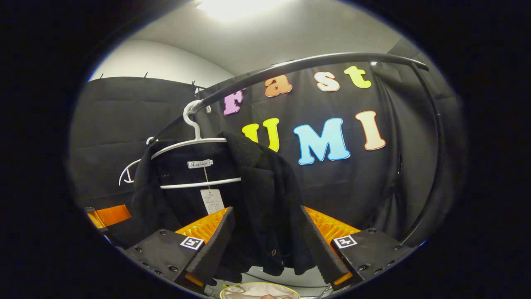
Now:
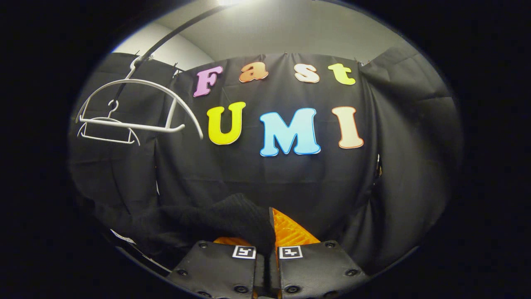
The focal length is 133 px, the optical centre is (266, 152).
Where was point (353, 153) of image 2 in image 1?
[377, 152]
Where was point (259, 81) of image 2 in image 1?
[286, 94]
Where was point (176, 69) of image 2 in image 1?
[196, 88]
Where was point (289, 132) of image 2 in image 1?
[322, 141]
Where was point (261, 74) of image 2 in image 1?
[285, 87]
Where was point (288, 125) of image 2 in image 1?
[320, 135]
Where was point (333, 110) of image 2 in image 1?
[357, 116]
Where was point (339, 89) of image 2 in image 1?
[358, 93]
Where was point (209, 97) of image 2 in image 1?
[240, 114]
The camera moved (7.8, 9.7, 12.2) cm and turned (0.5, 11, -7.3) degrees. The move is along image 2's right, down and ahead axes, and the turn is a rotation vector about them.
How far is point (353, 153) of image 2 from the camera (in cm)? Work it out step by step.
Same point in image 1: (377, 152)
Lens distortion: too large to triangulate
Depth by eye ≈ 67.3 cm
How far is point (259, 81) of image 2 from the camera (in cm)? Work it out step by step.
Same point in image 1: (286, 94)
Lens distortion: too large to triangulate
Depth by eye ≈ 83.3 cm
